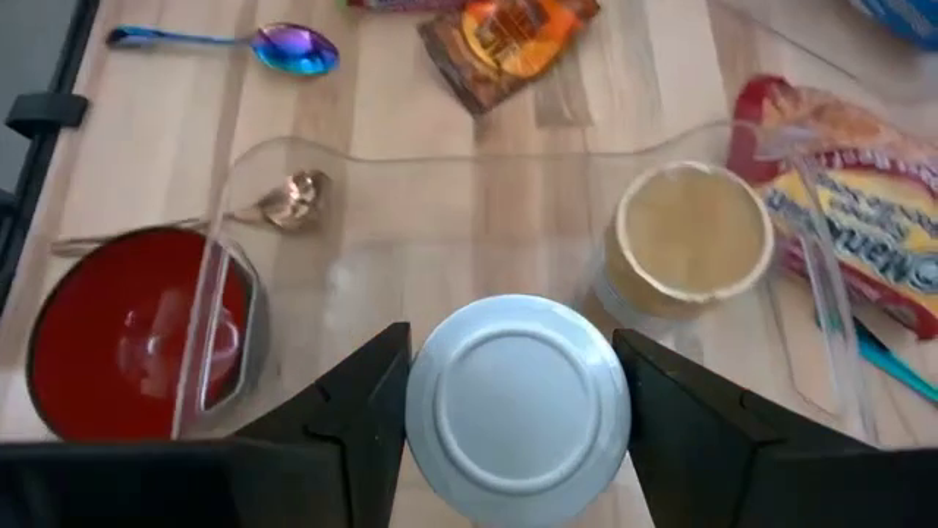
| forward reach from the gripper tips to the spoon at column 290, row 49 | 29.4 centimetres |
| camera depth of the white cap | 8.8 centimetres |
| the spoon at column 290, row 49 offset left or right of the gripper | left by 14.5 centimetres |
